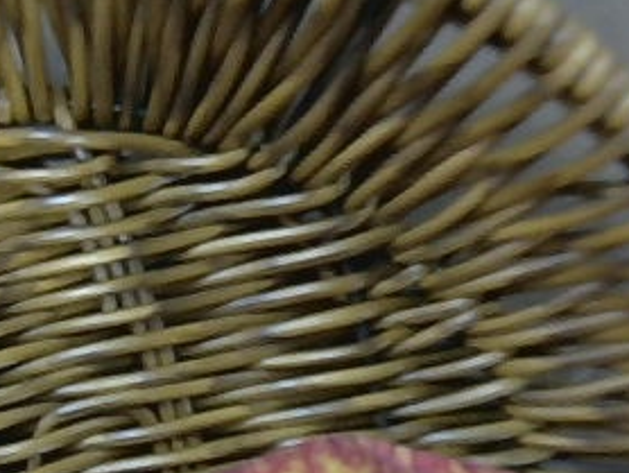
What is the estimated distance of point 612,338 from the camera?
16.5cm

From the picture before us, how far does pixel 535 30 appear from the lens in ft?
0.450

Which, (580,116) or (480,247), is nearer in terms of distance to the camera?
(580,116)

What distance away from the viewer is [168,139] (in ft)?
0.554

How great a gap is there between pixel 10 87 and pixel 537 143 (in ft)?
0.255

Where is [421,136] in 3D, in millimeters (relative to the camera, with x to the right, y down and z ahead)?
(16, -15, 160)

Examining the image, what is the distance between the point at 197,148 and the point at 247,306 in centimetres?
2.7

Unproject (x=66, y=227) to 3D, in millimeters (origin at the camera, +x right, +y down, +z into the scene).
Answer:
(-40, -1, 168)

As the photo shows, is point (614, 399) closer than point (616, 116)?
No

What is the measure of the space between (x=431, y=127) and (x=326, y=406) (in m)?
0.051

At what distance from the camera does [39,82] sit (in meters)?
0.158

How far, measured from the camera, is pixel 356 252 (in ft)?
0.567

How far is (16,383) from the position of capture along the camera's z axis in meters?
0.172

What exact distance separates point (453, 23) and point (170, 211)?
5.6 cm

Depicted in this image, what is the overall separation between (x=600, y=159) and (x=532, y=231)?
0.018 m

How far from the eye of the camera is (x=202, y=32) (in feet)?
0.501

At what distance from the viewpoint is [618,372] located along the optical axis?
0.553 feet

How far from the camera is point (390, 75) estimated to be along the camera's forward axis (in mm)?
152

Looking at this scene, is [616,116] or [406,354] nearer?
[616,116]

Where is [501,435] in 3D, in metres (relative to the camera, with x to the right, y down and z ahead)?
(0.032, 0.034, 0.181)
